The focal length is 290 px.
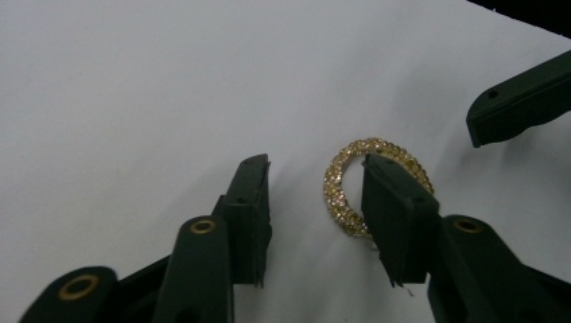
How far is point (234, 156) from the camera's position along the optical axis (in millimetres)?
127

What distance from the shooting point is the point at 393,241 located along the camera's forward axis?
0.244 feet

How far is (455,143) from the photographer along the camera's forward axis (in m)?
0.136

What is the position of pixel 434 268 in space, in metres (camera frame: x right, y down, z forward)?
(0.035, 0.025, 0.067)

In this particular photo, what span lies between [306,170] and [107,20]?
14.2 centimetres

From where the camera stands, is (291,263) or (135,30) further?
(135,30)

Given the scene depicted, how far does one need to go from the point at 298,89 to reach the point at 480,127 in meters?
0.080

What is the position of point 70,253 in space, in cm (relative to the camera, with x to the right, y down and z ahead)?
(-7.7, 3.4, 10.4)

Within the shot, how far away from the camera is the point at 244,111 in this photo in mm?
138

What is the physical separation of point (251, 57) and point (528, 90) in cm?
12.0

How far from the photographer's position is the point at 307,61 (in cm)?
15.6

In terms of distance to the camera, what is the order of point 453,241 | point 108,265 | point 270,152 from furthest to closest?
point 270,152 > point 108,265 > point 453,241

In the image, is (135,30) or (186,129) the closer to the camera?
(186,129)

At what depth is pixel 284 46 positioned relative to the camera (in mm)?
160

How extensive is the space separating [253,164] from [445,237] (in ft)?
0.176

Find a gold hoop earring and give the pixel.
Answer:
(336, 194)

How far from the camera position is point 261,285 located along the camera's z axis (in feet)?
0.316

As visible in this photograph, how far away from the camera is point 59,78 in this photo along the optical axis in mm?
142
